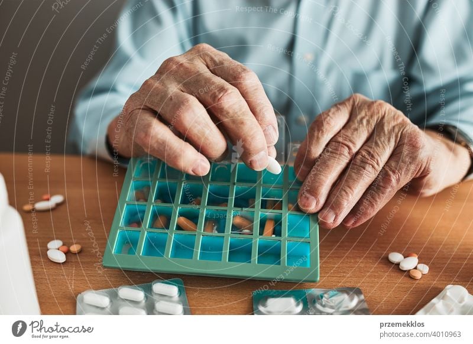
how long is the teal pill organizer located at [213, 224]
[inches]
About 6.7 inches.
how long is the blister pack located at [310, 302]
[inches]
About 3.5 inches.
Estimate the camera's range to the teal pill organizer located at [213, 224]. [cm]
About 56.7 centimetres.
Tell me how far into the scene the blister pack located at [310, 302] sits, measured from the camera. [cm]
About 53.0 centimetres.
